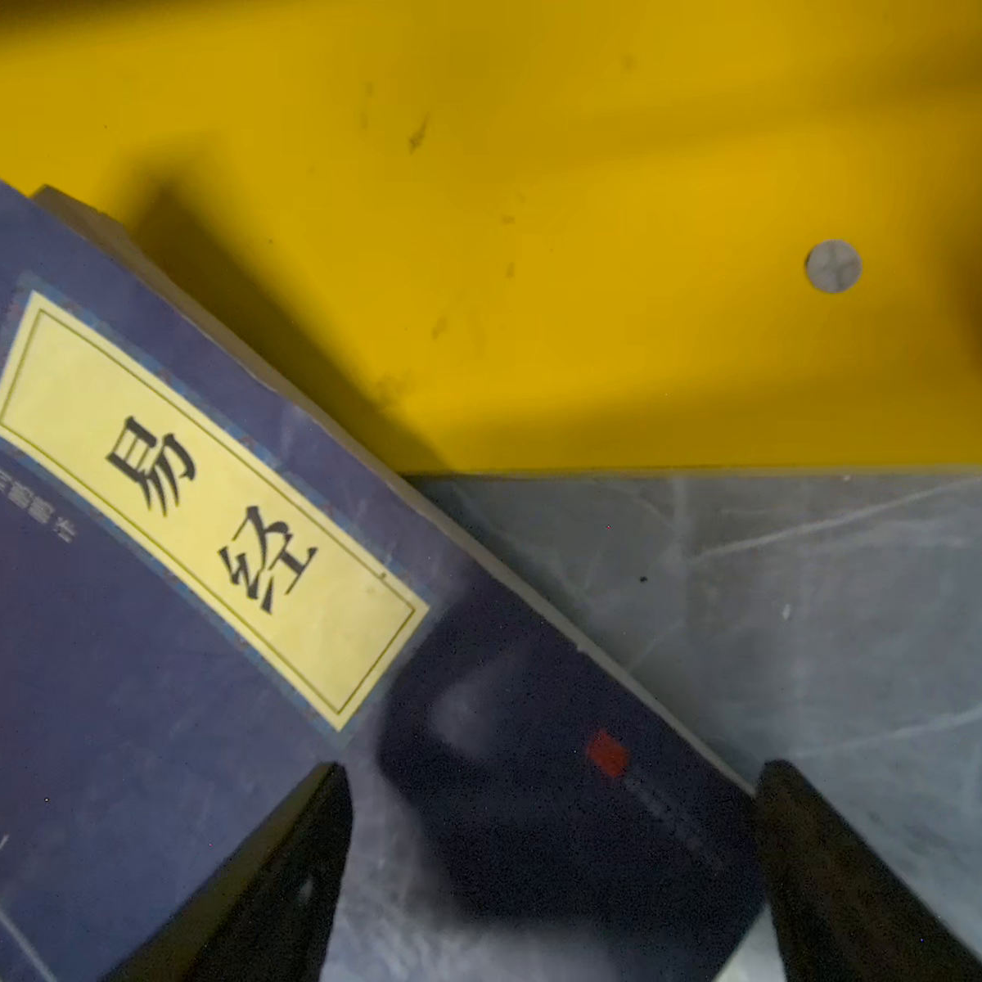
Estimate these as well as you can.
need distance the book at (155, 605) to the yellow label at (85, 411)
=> approximately 38 millimeters
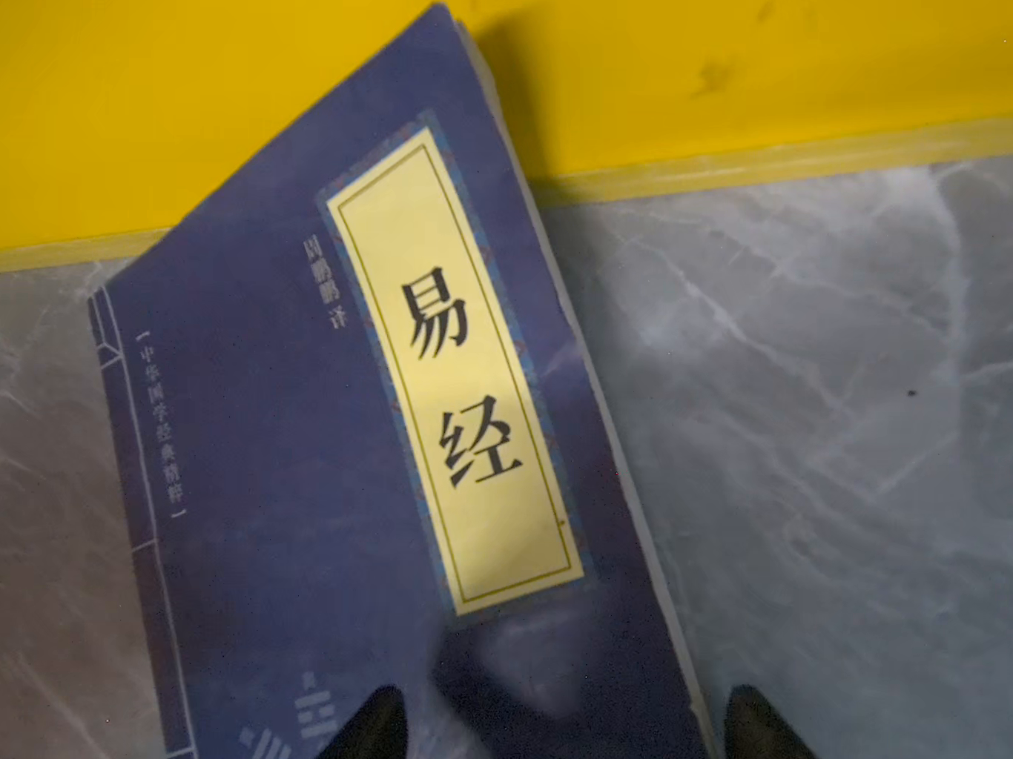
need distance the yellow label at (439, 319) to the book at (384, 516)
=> approximately 42 millimeters
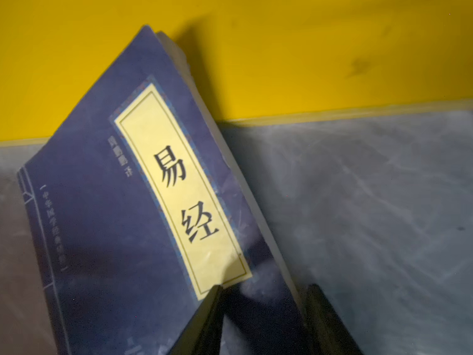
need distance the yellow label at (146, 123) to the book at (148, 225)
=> approximately 47 millimeters
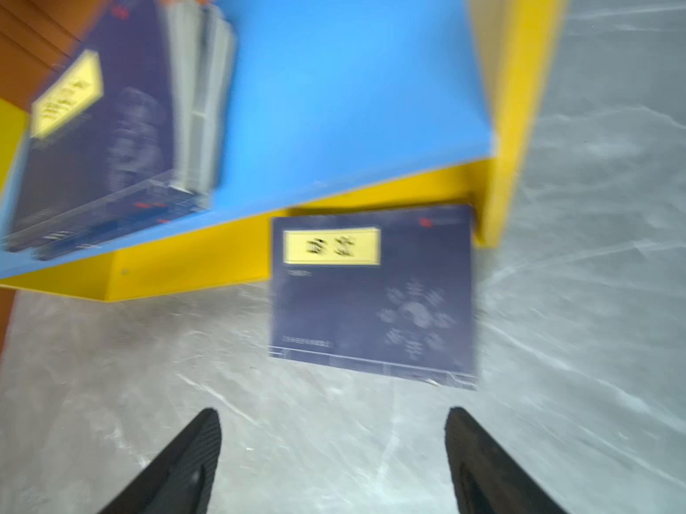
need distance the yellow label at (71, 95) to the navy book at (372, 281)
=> approximately 269 millimeters
